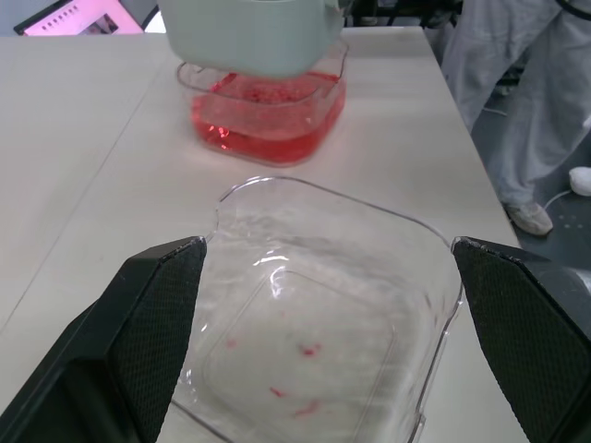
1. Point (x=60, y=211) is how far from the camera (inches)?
13.3 in
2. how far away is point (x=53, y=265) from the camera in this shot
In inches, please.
11.6 in
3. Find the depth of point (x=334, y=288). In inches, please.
10.6 in
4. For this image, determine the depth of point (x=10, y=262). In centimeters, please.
29.9 cm
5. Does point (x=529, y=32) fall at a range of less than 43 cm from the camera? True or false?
false
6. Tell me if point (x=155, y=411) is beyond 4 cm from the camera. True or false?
true
